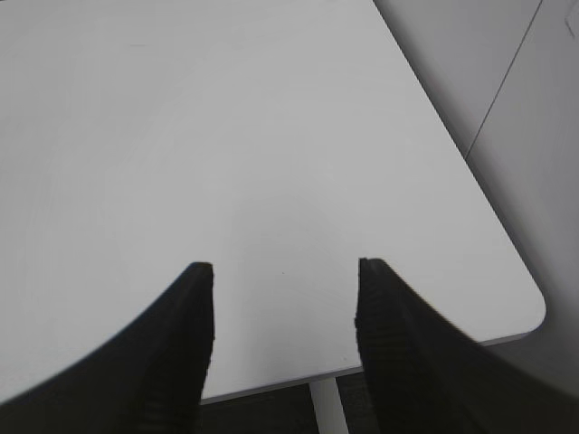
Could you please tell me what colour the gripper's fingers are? The gripper's fingers are black.
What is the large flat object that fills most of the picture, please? It looks like a white tabletop with a rounded corner.
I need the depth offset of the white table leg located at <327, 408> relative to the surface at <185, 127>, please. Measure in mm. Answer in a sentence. I'd say 557 mm.
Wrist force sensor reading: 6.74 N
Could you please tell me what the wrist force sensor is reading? The wrist force sensor is reading 6.74 N.
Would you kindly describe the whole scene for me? The camera looks down on a bare white tabletop, with two dark, blurry gripper fingers reaching in from the bottom edge. A plain grey surface is visible to the right, and a pale leg or support shows below the table's near edge against a darker floor. Nothing appears to be resting on the table.
